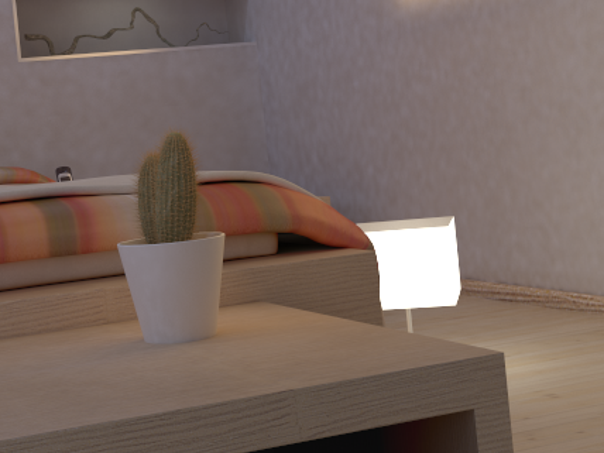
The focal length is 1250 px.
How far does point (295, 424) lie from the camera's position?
1.27 m

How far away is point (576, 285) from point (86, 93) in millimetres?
2225

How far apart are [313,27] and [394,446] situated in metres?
3.37

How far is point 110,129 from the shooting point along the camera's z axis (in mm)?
4965

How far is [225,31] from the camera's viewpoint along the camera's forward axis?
5.49m

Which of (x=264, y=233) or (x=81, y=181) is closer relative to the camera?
(x=264, y=233)

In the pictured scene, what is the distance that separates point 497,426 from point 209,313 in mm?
427

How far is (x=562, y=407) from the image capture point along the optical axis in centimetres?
243

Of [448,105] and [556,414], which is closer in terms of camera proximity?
[556,414]

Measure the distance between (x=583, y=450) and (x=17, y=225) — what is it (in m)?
0.98

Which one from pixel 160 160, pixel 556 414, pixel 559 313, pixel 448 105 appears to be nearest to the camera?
pixel 160 160

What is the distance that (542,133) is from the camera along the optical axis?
3.58 metres

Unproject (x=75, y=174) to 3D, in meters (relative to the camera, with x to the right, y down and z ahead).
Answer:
(-0.90, -0.21, 4.91)

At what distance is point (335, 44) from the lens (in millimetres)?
4610

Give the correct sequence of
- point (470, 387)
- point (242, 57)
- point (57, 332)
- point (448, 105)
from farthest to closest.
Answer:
point (242, 57), point (448, 105), point (57, 332), point (470, 387)

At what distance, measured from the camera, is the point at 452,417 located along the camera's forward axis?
1.40 meters

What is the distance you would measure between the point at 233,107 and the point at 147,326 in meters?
3.62

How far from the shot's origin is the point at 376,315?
6.70ft

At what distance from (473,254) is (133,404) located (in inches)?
110

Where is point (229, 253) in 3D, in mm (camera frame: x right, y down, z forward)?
(-121, 44, 2076)

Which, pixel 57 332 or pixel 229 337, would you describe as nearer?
pixel 229 337

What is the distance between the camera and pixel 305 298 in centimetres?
199

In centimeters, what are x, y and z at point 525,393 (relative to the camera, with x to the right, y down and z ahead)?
(44, 33, 257)
